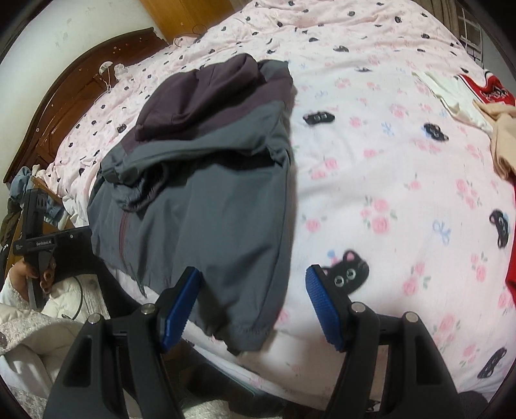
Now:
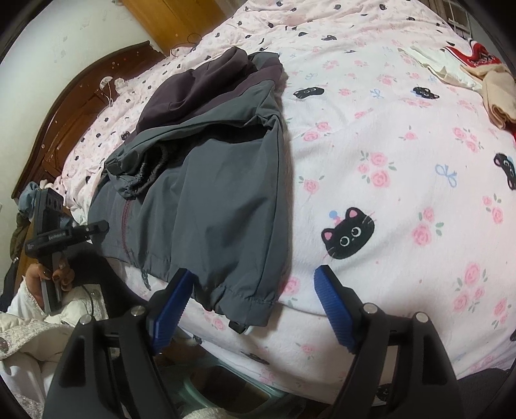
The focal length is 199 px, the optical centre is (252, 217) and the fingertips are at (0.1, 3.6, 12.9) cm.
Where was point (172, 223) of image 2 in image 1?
[173, 247]
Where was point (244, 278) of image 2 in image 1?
[244, 314]
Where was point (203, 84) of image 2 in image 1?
[210, 98]
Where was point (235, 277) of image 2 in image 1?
[235, 311]
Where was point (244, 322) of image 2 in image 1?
[242, 349]
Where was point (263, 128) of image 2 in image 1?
[271, 160]
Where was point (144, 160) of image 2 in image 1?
[144, 176]
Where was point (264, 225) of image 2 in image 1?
[266, 269]
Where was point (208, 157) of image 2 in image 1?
[213, 188]
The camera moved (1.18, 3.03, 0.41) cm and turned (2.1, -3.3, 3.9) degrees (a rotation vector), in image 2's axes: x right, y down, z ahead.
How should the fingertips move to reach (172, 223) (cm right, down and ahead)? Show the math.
Match in image 1: (173, 247)
Lens distortion: small
Without the rotation = (173, 247) rotated by (-2.1, 3.3, -3.9) degrees = (188, 259)
Parallax in y = 259 - 223 = 36 px
Pixels from centre = 259 - 217 = 42 px
Depth = (focal length × move down - pixels from centre × move ahead) / parallax = (199 × 3.03 - 42 × 0.41) / 36 = (602.97 - 17.22) / 36 = 585.75 / 36 = 16.3 cm
Right of the camera ≈ -7.0 cm
Down from the camera ≈ 0.6 cm
Offset = (right, down, depth) - fingertips = (-7.0, 0.6, 16.3) - (0.1, 3.6, 12.9) = (-7.1, -3.0, 3.4) cm
Between the fingers? no
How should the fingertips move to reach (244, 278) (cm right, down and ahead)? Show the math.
Match in image 1: (244, 314)
Lens distortion: too large to triangulate
Depth ≈ 11.4 cm
Right of the camera = (x - centre x) × depth / focal length = (244 - 252) × 11.4 / 199 = -0.5 cm
Down from the camera = (y - centre y) × depth / focal length = (278 - 217) × 11.4 / 199 = 3.5 cm
Offset = (right, down, depth) - fingertips = (-0.5, 3.5, 11.4) - (0.1, 3.6, 12.9) = (-0.6, -0.1, -1.5) cm
Between the fingers? yes
